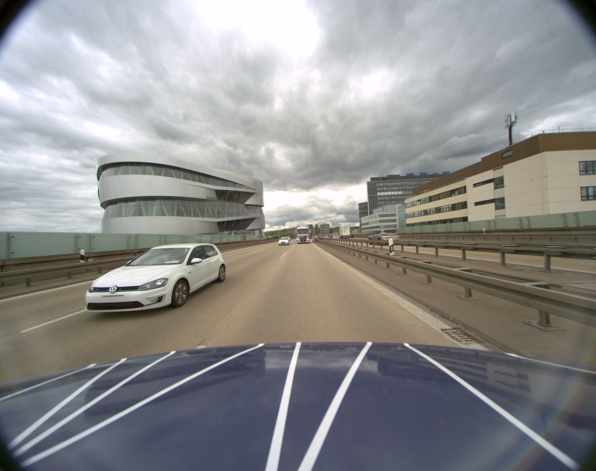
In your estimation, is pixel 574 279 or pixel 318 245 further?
pixel 318 245

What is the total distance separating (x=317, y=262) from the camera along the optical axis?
11.8m

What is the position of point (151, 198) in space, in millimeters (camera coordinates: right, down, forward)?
(-51480, -13701, 72954)

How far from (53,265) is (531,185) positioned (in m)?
57.0

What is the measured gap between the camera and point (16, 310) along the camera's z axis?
217 inches

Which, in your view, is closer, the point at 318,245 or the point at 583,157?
the point at 318,245

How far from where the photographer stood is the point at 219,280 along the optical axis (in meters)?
7.16

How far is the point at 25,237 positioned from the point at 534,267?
1806 cm

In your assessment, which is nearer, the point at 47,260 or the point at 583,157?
the point at 47,260

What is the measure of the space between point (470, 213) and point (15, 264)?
208 ft

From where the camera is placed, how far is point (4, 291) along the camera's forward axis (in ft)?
24.5

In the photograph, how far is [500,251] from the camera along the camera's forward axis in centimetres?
620

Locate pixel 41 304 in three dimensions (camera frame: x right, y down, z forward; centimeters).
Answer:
(-739, 190, 600)

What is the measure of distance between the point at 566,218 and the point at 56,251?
31.1 meters

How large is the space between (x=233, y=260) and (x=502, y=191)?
51.3 m

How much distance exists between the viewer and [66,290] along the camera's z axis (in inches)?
301

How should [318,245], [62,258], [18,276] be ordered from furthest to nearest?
[318,245] → [62,258] → [18,276]

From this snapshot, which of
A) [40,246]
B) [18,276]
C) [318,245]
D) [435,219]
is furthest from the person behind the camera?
[435,219]

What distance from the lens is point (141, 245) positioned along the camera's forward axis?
14.2 m

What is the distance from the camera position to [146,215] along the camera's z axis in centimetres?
7077

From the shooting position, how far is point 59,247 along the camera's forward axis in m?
9.39

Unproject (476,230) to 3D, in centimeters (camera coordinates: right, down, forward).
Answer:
(1948, -78, 2302)

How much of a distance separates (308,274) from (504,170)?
50.9 metres
